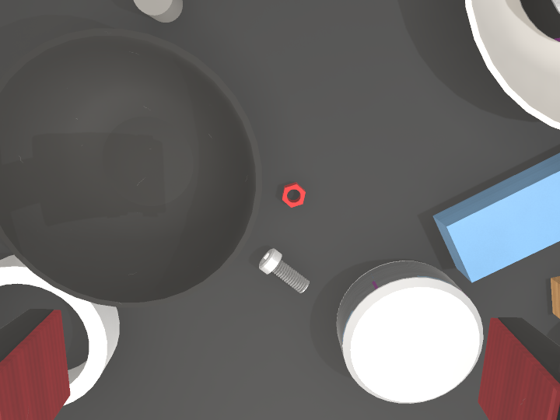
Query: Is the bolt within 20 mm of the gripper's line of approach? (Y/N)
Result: N
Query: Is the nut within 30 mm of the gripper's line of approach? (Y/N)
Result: Y
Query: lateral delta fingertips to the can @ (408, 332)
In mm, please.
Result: 77 mm right
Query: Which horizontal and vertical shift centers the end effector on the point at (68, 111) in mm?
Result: 115 mm left and 52 mm up
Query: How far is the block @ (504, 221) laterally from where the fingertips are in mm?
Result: 131 mm right
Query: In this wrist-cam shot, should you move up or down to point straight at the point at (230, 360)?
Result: Down
